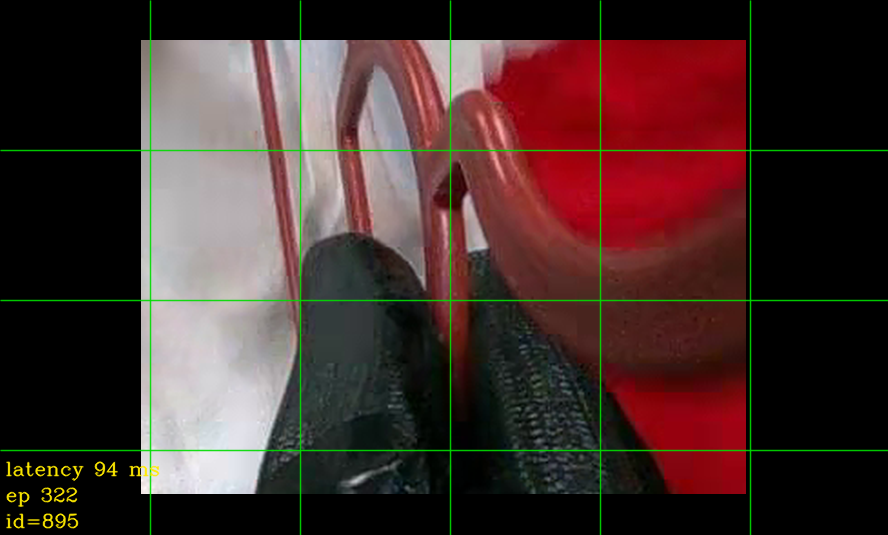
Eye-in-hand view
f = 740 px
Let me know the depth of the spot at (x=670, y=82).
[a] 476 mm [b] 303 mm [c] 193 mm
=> b
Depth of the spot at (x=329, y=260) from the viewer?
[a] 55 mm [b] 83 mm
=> b
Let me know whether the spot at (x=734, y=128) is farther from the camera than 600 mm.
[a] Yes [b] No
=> b
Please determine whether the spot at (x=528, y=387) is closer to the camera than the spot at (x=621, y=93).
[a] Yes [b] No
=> a
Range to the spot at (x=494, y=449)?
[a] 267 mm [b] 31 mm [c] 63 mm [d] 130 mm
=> c
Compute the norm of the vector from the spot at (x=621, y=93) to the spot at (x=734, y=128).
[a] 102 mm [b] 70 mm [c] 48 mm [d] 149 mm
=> c
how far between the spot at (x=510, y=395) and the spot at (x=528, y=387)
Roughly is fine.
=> 2 mm
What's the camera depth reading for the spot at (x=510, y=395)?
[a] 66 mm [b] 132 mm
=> a
